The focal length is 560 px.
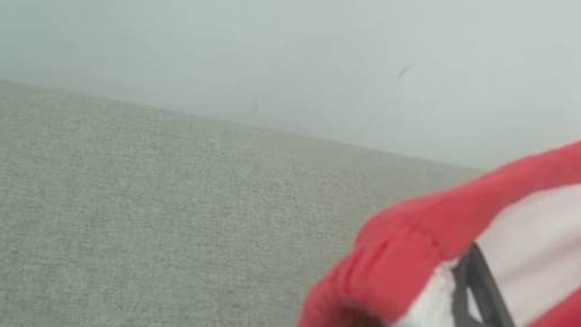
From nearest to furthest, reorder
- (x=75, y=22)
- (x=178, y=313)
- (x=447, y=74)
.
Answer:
(x=178, y=313), (x=75, y=22), (x=447, y=74)

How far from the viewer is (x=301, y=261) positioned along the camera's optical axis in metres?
0.225

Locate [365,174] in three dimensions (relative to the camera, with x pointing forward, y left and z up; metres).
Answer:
(0.309, -0.042, -0.007)

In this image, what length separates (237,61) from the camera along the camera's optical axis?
0.481 meters

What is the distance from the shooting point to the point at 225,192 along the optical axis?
0.258 meters

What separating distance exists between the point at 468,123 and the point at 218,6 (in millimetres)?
257

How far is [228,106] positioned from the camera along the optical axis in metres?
0.502

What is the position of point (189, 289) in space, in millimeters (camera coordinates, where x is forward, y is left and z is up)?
(201, 34, -44)

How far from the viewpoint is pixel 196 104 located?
498mm

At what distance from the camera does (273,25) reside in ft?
1.532

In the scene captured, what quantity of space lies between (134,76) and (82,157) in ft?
0.772

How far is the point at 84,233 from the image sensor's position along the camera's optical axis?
21.4cm

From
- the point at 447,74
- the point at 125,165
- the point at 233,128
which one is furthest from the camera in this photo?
the point at 447,74

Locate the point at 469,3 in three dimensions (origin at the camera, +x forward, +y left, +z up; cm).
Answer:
(46.9, -15.4, 14.1)

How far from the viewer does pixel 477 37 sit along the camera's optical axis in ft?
1.598

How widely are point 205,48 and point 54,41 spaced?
0.108 m

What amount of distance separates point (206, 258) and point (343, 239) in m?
0.063

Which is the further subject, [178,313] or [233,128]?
[233,128]

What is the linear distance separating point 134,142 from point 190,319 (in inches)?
4.77

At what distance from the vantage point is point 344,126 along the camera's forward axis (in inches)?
20.61

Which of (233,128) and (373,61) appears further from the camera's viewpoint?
(373,61)

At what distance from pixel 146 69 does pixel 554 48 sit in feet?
1.198
